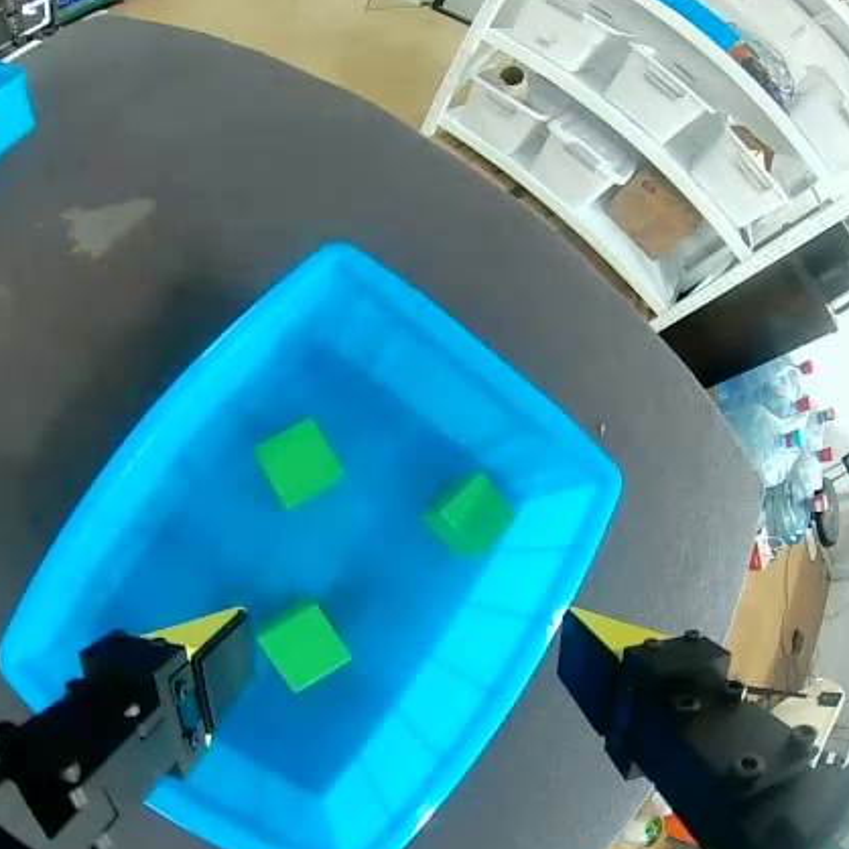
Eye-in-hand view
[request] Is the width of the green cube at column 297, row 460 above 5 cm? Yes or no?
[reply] No.
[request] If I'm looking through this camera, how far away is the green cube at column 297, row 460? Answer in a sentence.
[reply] The camera is separated from the green cube at column 297, row 460 by 17.3 cm.
